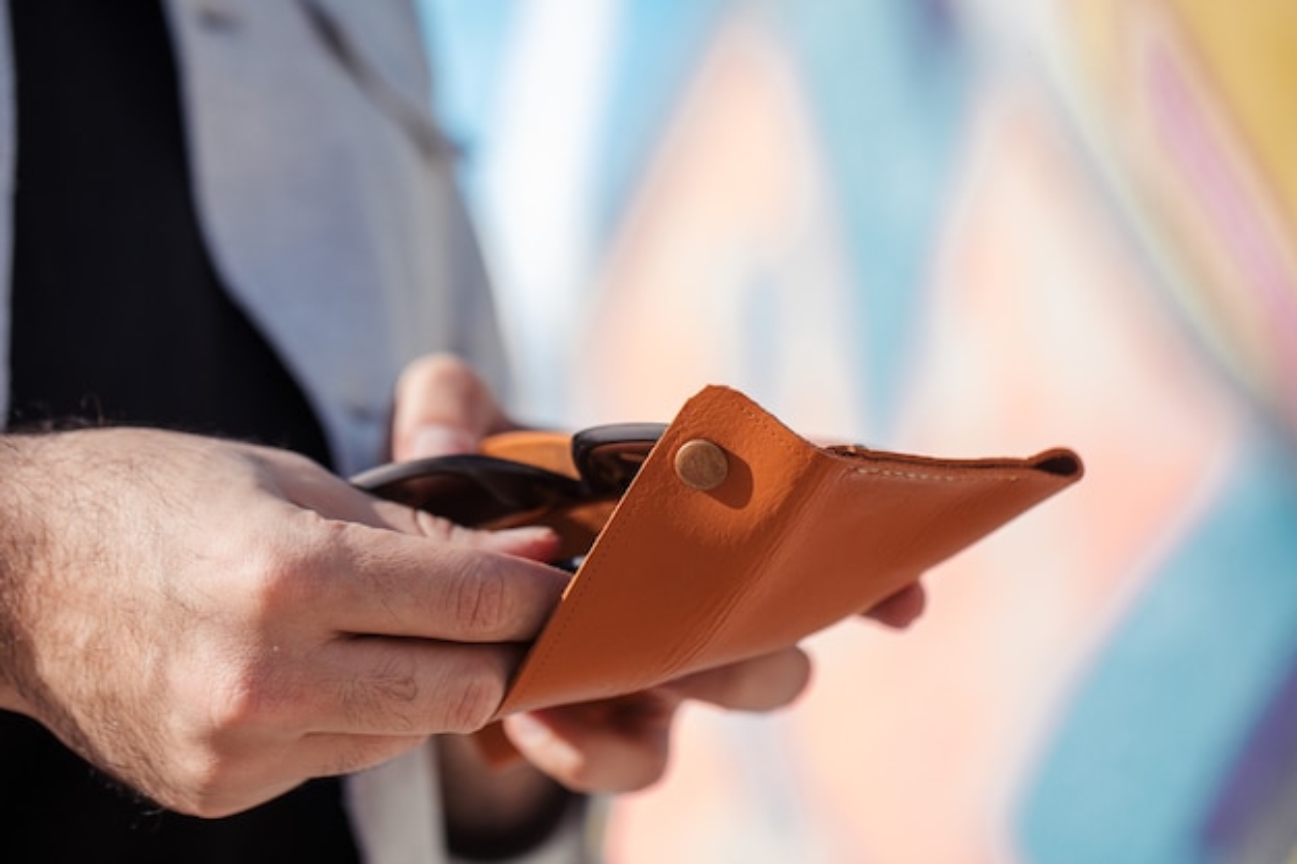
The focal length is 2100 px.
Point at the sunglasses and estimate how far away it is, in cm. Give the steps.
Position in the image: (519, 481)
Edge pixels: (357, 485), (647, 456)
Apparent size = sqrt((647 - 357)^2 + (485 - 456)^2) = 291 px
Actual size: about 7.8 cm
Distance = focal length * actual size / apparent size = 2100 * 7.8 / 291 = 56.3 cm
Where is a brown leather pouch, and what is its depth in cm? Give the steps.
Position in the image: (753, 545)
Edge pixels: (512, 682), (1068, 450)
Apparent size = sqrt((1068 - 512)^2 + (682 - 450)^2) = 602 px
Actual size: about 14.2 cm
Distance = focal length * actual size / apparent size = 2100 * 14.2 / 602 = 49.5 cm
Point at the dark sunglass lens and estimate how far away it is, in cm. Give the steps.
Position in the image: (469, 487)
Edge pixels: (357, 483), (579, 492)
Apparent size = sqrt((579 - 357)^2 + (492 - 483)^2) = 222 px
Actual size: about 6.0 cm
Distance = focal length * actual size / apparent size = 2100 * 6.0 / 222 = 56.8 cm
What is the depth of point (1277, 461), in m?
0.68
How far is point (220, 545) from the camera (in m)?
0.48
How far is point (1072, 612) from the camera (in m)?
0.74
